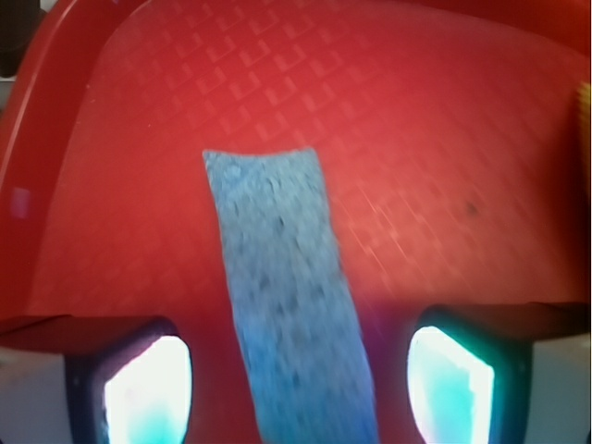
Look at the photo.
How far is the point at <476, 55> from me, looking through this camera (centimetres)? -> In camera coordinates, the point at <476, 55> has a depth of 10.7 cm.
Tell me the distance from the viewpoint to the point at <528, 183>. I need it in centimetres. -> Measured from the camera, the point at <528, 183> is 9.9 cm away.
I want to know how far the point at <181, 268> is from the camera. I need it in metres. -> In this image, the depth of the point at <181, 268> is roughly 0.106 m.
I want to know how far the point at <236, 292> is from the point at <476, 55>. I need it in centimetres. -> The segment joining the point at <236, 292> and the point at <476, 55> has a length of 12.3 cm.
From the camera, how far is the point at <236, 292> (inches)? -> In camera coordinates, the point at <236, 292> has a depth of 4.0 in.
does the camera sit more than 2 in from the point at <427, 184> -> yes
